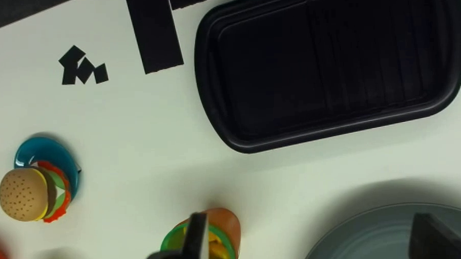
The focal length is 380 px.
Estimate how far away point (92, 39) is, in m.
0.44
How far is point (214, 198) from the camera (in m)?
0.46
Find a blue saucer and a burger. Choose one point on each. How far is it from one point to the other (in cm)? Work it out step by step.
Blue saucer: at (40, 148), depth ~ 48.5 cm
Burger: at (36, 188), depth ~ 44.1 cm
Gap in the image plane ~ 5.3 cm
Depth gap = 48.5 - 44.1 = 4.4 cm
Total distance = sqrt(gap in the image plane**2 + depth gap**2) = sqrt(5.3**2 + 4.4**2) = 6.9 cm
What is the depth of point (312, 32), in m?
0.38
